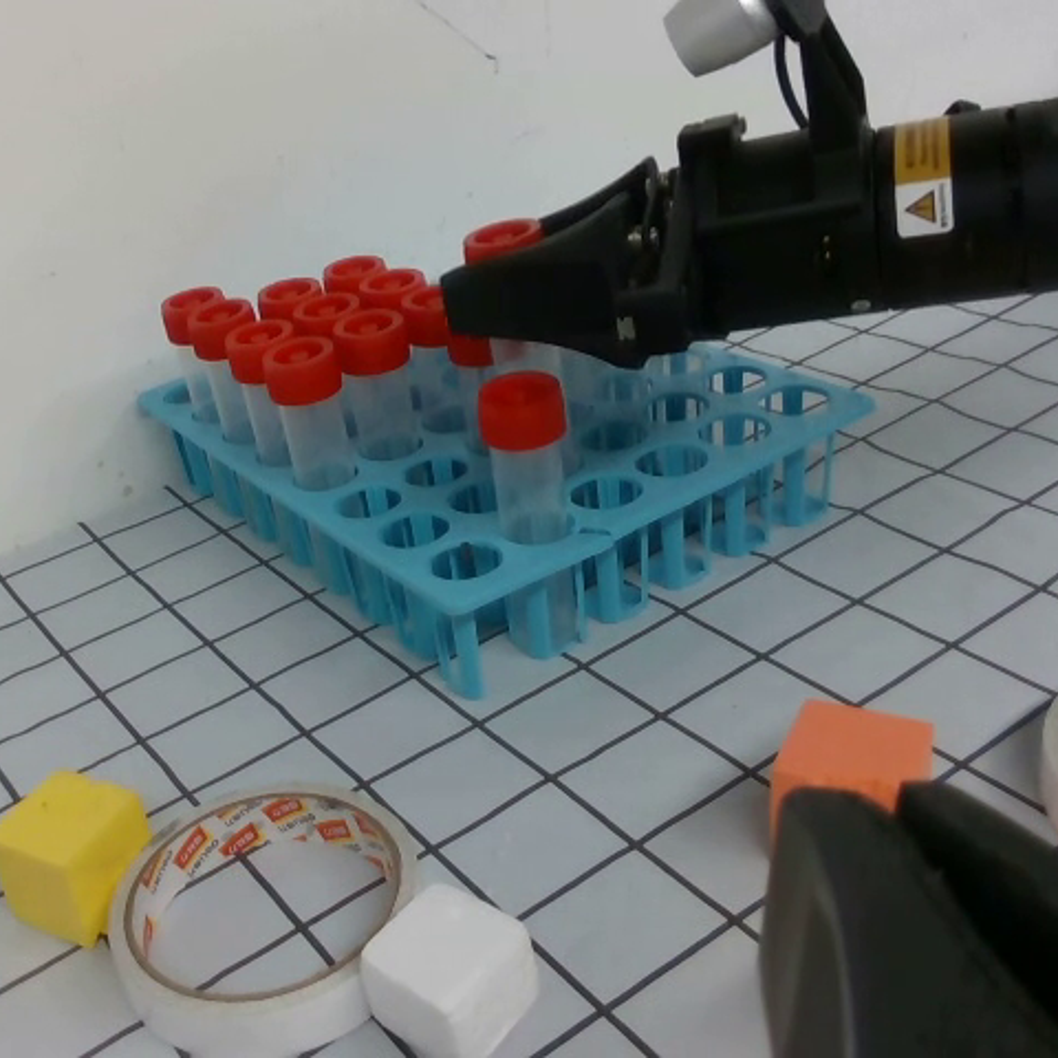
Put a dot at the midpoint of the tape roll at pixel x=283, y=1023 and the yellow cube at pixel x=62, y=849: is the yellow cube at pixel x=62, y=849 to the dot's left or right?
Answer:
left
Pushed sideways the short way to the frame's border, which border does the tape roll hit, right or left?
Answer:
left
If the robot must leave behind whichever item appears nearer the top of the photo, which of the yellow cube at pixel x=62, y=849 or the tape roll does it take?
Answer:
the tape roll
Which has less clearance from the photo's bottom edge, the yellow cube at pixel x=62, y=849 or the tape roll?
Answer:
the tape roll
